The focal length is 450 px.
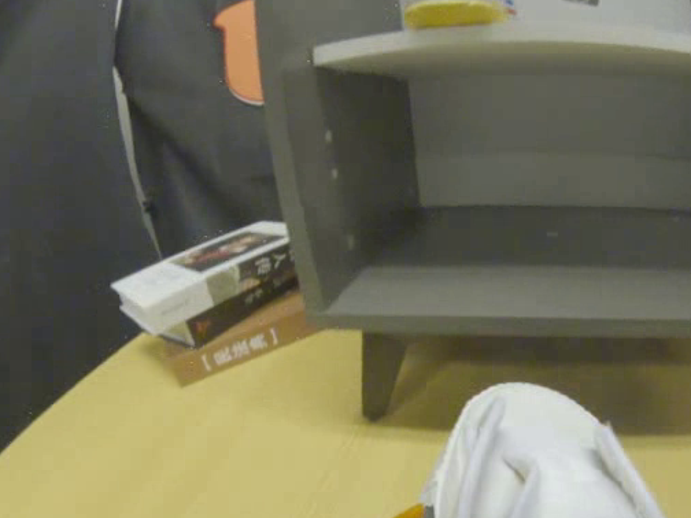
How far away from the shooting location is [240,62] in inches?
30.05

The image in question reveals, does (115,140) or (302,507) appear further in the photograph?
(115,140)

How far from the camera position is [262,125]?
78.5cm

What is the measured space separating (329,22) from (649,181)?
39.2 cm

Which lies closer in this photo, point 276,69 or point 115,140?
point 276,69

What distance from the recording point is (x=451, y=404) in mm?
361

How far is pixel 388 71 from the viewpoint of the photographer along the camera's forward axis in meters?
0.38

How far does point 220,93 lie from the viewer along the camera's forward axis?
79.3cm

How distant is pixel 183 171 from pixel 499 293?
770mm

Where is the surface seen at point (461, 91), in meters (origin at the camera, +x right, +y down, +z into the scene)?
(0.121, -0.230, 0.480)

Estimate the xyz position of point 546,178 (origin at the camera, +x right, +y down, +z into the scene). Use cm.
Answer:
(22.4, -11.5, 47.8)

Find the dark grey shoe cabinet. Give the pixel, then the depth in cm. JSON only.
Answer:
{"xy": [558, 108], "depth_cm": 44.5}

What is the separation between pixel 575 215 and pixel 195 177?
70.8 centimetres

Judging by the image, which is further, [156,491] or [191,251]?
[191,251]

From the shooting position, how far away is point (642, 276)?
270 millimetres

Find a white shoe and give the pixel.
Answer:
(558, 498)

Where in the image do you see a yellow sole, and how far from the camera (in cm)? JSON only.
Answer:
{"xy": [454, 15], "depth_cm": 22.1}

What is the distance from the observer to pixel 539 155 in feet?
1.55

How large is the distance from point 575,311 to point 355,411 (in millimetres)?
226

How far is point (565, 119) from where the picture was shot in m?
0.45

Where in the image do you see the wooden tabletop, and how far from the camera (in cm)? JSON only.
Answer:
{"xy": [166, 492], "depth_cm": 30.8}
